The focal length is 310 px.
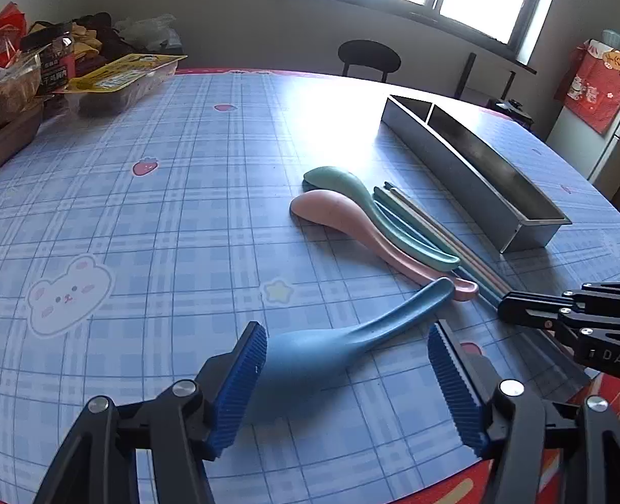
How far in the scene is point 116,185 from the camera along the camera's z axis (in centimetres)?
22.4

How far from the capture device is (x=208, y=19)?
0.910 meters

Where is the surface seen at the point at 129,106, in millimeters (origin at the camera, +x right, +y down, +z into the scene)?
(-247, -190, 335)

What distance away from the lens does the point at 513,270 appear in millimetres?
225

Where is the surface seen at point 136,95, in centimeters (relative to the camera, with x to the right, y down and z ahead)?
(-23.8, -20.4, 33.4)

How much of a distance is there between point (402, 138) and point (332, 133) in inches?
3.69

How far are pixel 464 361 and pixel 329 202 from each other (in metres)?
0.153

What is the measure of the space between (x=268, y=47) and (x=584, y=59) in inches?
72.95

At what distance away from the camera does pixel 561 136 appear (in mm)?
1393

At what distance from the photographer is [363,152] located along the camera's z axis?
0.324 meters

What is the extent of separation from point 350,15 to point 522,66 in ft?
3.529

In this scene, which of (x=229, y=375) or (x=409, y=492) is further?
(x=409, y=492)

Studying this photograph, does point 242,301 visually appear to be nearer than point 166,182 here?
Yes

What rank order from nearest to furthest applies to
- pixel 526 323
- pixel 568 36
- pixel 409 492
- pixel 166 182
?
pixel 409 492, pixel 526 323, pixel 166 182, pixel 568 36

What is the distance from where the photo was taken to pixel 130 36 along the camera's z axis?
0.695 meters

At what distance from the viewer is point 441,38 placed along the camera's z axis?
3.735ft

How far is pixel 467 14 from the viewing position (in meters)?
1.155
